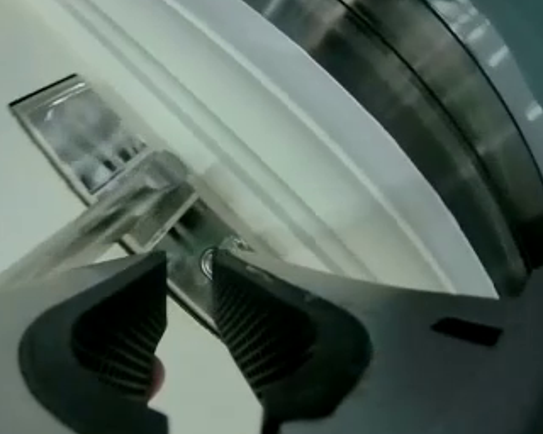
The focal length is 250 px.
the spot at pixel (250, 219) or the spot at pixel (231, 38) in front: The spot at pixel (250, 219).
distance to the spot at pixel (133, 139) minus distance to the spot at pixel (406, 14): -204 mm.
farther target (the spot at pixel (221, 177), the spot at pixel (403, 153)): The spot at pixel (403, 153).
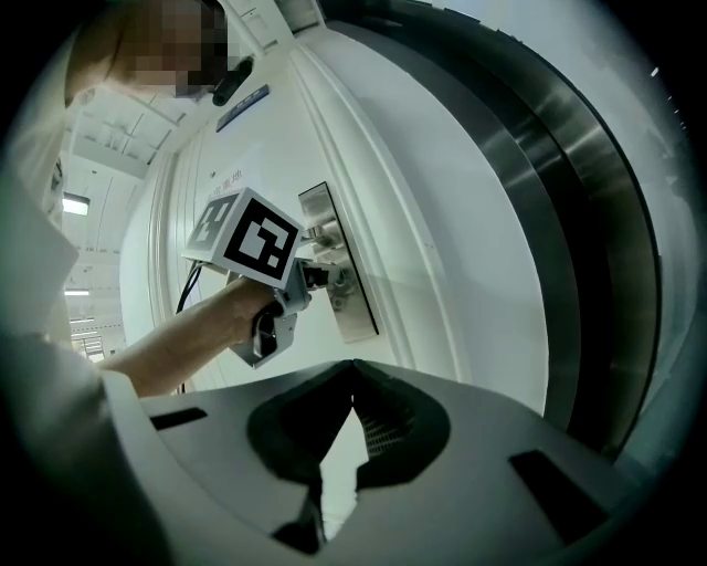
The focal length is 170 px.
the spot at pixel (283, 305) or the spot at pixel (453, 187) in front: The spot at pixel (283, 305).
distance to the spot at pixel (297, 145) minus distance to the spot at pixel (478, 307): 111 mm.
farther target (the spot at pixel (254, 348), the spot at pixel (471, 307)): The spot at pixel (471, 307).
